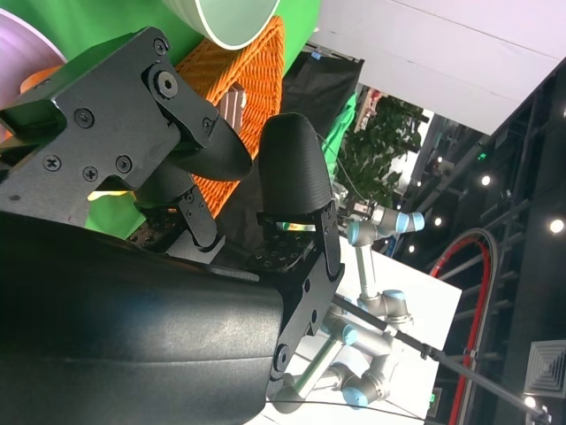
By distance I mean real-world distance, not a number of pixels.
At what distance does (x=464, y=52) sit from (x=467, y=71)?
13.9 centimetres

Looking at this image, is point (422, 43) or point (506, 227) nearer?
point (422, 43)

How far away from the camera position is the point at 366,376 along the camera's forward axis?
168.3 cm

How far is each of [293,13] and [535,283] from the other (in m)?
3.869

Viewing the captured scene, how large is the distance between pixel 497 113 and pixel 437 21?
793 millimetres

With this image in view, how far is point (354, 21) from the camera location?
7.693ft

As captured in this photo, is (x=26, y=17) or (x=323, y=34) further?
(x=323, y=34)

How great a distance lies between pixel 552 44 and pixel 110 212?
2452 mm

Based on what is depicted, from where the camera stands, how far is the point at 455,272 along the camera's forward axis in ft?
17.239

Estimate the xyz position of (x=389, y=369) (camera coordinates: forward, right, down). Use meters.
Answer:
(1.699, 0.509, 0.787)

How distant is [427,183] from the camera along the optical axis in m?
6.108

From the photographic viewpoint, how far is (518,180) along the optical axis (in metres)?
4.224

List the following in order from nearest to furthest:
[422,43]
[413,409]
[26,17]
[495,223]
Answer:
[26,17], [413,409], [422,43], [495,223]

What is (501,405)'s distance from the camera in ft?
10.699

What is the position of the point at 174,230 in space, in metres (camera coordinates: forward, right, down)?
(0.117, -0.039, 0.006)

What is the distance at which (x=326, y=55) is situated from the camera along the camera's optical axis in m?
1.232

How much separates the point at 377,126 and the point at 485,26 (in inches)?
88.37

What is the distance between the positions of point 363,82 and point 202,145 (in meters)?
2.891

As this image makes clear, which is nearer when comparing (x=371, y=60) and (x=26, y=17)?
(x=26, y=17)

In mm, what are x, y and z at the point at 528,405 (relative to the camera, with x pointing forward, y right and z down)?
(928, 658, 531)

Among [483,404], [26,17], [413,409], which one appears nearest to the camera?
[26,17]

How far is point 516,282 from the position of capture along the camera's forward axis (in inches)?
156.18

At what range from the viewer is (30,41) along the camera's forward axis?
229 millimetres
